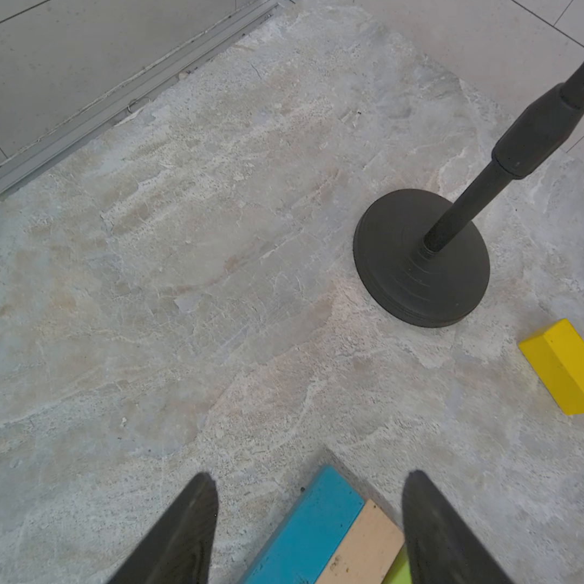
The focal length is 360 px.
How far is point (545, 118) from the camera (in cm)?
16.7
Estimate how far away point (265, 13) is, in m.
0.400
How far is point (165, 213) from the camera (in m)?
0.268
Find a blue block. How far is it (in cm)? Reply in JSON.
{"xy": [292, 560], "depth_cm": 19.2}
